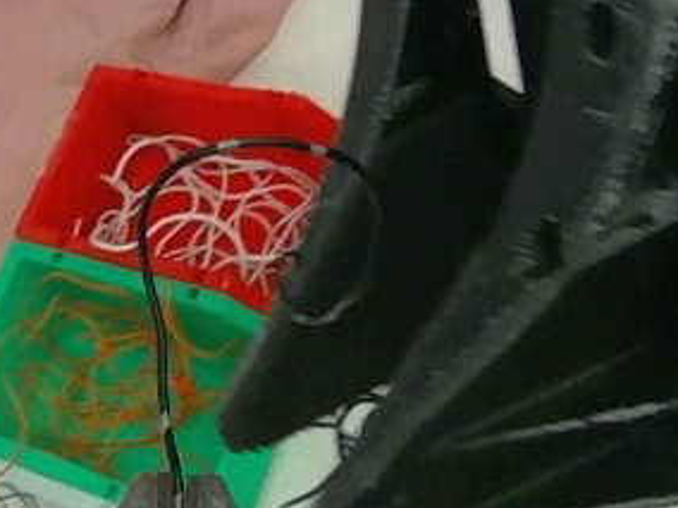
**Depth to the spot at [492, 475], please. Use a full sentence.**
The estimated depth of the spot at [492, 475] from the camera is 18.9 centimetres.

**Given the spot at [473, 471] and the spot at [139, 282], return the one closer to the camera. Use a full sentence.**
Comparing the spot at [473, 471] with the spot at [139, 282], the nearer to the camera is the spot at [473, 471].

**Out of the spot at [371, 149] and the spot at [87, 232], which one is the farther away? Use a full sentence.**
Of the spot at [371, 149] and the spot at [87, 232], the one farther from the camera is the spot at [87, 232].

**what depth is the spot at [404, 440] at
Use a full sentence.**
The spot at [404, 440] appears at a camera distance of 17.7 centimetres.

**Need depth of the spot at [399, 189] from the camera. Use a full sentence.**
The camera's distance to the spot at [399, 189] comes out to 20.5 centimetres.

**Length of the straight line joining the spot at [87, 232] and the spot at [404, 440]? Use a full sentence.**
The spot at [87, 232] and the spot at [404, 440] are 46.8 centimetres apart.

